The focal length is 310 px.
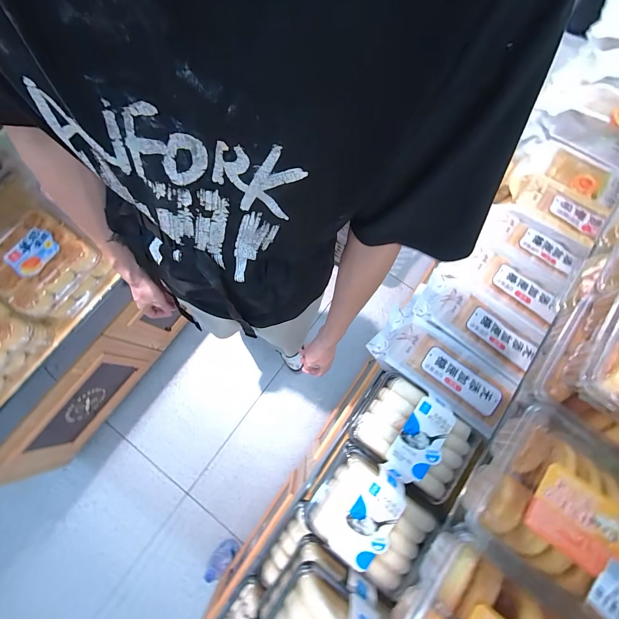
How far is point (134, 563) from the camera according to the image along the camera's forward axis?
1.05 metres

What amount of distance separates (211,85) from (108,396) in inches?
45.94

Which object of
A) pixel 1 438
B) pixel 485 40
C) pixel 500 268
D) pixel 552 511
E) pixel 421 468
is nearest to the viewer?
pixel 485 40

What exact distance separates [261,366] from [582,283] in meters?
1.05

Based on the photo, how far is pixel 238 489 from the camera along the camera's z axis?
3.694 feet

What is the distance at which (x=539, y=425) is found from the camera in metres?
0.34

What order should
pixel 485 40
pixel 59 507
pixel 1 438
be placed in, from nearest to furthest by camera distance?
pixel 485 40 < pixel 1 438 < pixel 59 507

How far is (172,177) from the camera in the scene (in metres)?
0.25

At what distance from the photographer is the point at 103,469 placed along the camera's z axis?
114.4 cm

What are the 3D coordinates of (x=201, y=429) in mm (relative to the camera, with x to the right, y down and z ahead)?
(-418, 465, 1200)

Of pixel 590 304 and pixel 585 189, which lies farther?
pixel 585 189

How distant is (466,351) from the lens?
598 millimetres

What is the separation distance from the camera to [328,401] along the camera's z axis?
1.21 metres

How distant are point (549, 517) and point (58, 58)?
524mm

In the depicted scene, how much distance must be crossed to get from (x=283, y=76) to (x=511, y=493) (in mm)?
412

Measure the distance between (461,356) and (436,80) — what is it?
1.758 feet

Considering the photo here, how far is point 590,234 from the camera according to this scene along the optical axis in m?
0.66

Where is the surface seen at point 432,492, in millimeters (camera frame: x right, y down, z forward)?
(211, 313, 530)

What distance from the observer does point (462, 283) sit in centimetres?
64.3

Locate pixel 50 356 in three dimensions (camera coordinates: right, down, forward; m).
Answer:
(-0.644, 0.117, 0.769)

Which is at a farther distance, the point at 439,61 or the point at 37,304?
the point at 37,304

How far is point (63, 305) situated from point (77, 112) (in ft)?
2.27
